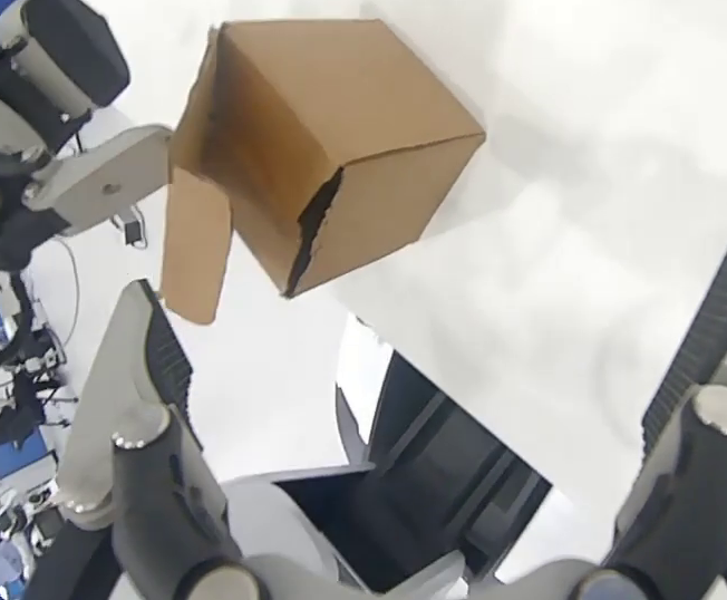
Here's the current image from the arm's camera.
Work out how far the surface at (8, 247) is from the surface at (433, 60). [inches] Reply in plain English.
About 7 in apart.
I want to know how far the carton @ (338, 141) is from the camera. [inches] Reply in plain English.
That's 7 in.
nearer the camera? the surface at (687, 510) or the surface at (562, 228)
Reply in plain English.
The nearer one is the surface at (687, 510).
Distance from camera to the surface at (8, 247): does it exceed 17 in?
No.
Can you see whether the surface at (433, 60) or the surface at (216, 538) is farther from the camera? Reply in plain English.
The surface at (433, 60) is deeper.
